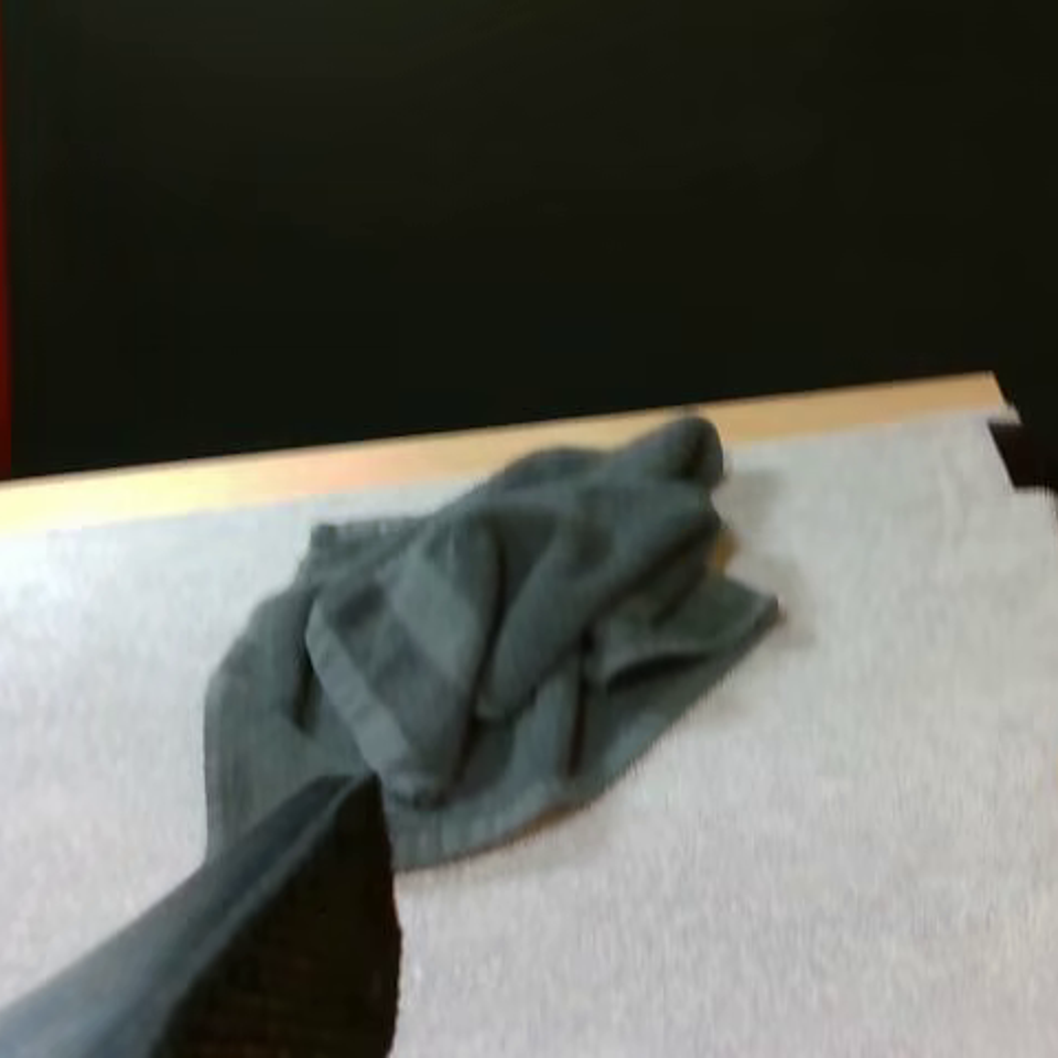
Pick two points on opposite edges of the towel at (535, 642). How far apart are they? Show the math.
True span ≈ 23.5 cm
Endpoints: (206, 754), (724, 578)
Apparent span = √((724 - 206)² + (754 - 578)²) = 547 px
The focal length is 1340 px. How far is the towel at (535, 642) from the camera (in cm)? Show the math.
Distance = focal length × true span / apparent span = 1340 × 23.5 / 547 = 57.6 cm
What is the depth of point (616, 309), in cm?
124.1
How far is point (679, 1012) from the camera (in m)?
0.448
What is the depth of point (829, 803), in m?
0.517
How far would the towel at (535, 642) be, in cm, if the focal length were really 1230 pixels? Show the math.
Distance = focal length × true span / apparent span = 1230 × 23.5 / 547 = 52.8 cm
